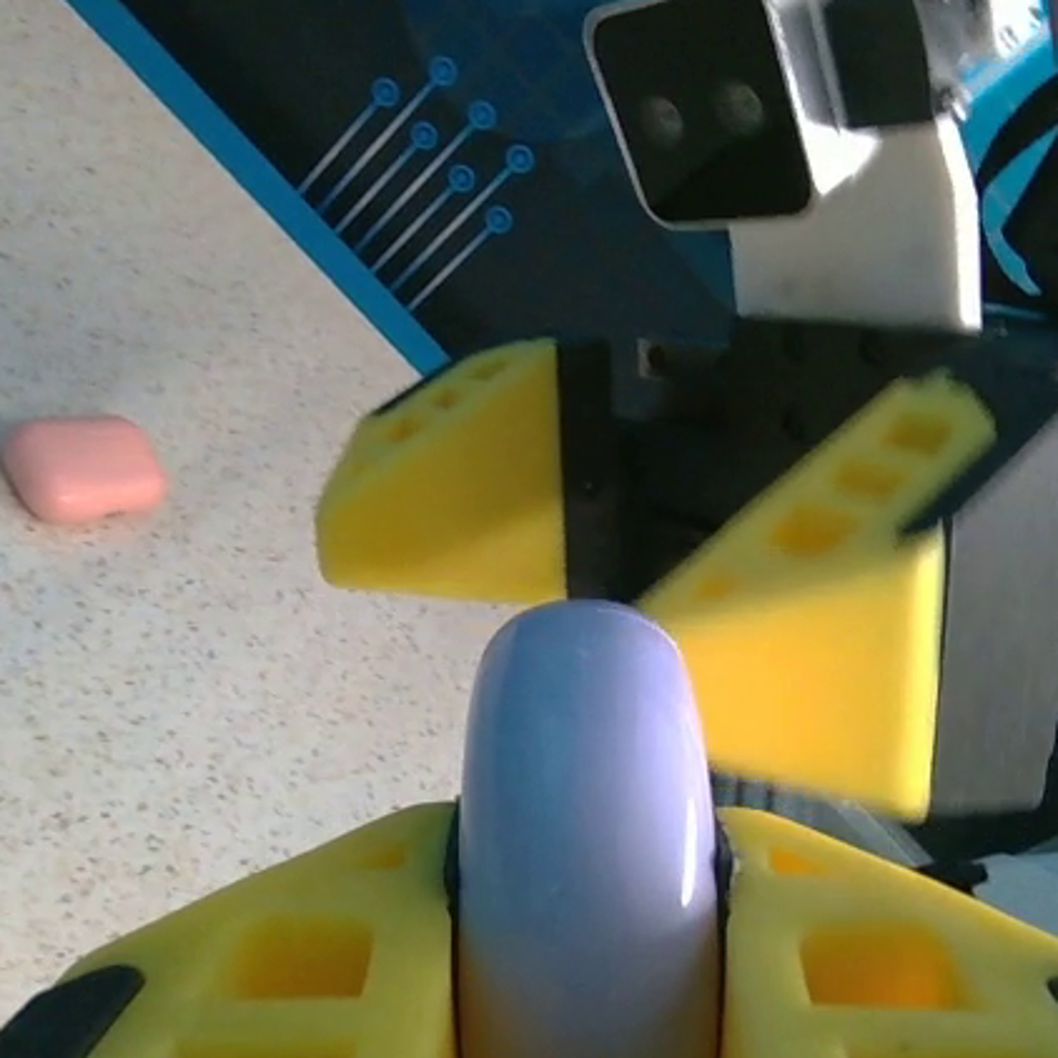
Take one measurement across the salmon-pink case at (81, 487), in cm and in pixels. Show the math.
Real span: about 4.4 cm
Opposite edges: (81, 417), (81, 525)
Apparent span = 525 - 417 = 108 px
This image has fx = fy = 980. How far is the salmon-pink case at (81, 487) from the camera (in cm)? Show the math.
Depth = focal length * real span / apparent span = 980 * 4.4 / 108 = 39.9 cm
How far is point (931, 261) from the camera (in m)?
0.17
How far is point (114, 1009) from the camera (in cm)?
6.2
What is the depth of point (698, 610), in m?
0.11
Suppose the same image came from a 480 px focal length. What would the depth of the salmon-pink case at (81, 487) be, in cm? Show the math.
Depth = focal length * real span / apparent span = 480 * 4.4 / 108 = 19.6 cm
